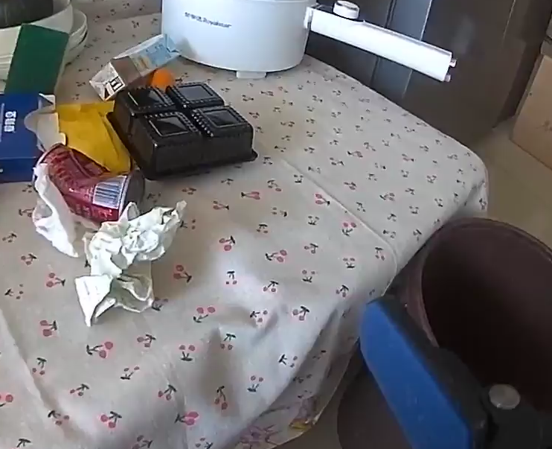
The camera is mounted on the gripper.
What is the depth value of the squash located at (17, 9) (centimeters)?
45.2 cm.
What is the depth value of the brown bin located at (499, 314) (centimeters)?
55.9 cm.
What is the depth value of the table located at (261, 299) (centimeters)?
33.0 cm.
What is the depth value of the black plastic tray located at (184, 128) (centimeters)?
38.4 cm.
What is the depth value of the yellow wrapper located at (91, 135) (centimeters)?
41.1 cm.
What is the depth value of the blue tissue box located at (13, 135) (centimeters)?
37.3 cm.
